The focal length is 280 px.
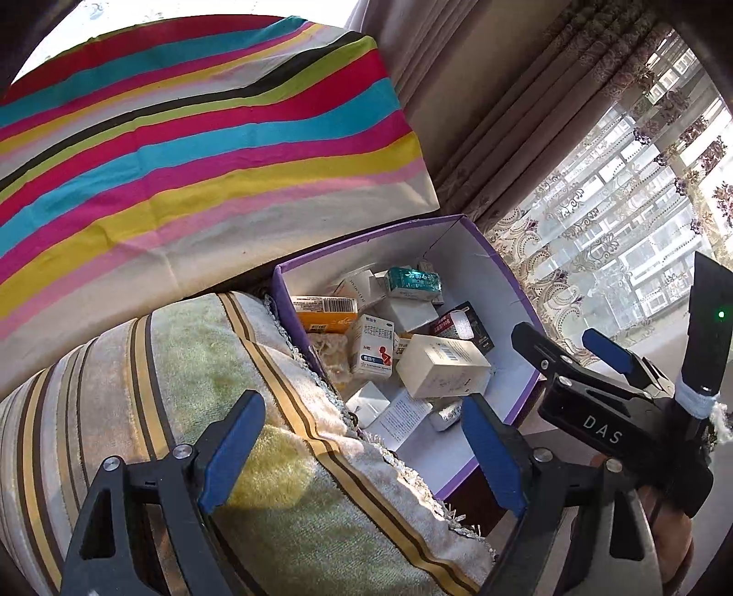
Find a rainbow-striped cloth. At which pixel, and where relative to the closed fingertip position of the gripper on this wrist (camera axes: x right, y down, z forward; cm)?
(183,138), offset (-22.2, -25.9, 11.8)

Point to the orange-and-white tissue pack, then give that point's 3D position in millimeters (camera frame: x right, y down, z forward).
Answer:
(325, 313), at (-37, -4, 292)

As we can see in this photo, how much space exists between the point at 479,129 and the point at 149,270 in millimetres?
1024

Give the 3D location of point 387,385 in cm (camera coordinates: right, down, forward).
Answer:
(3.0, 8.0, 32.3)

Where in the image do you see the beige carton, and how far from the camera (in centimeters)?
[442, 372], 29.0 centimeters

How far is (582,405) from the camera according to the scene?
88 millimetres

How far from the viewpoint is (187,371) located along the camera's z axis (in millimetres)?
114

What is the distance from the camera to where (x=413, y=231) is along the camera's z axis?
34.1cm

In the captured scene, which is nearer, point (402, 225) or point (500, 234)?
point (402, 225)

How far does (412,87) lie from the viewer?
50.3 centimetres

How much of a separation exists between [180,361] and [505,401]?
1.116ft

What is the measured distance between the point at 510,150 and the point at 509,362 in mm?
721

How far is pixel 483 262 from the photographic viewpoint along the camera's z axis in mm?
392

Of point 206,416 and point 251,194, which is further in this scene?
point 251,194

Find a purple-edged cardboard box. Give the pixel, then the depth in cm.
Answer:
(367, 235), 27.7 cm

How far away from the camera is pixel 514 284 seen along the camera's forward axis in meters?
0.369

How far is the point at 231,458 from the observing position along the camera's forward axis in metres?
0.077

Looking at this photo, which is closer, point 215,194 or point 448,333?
point 215,194

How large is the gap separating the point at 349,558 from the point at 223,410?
7.9 centimetres

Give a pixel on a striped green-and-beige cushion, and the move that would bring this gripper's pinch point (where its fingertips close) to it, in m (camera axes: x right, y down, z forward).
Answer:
[161, 390], offset (-0.089, -0.002, -0.031)

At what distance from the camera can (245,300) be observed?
0.209 meters

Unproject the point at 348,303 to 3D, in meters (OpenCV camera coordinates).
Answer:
(-0.014, -0.015, 0.309)
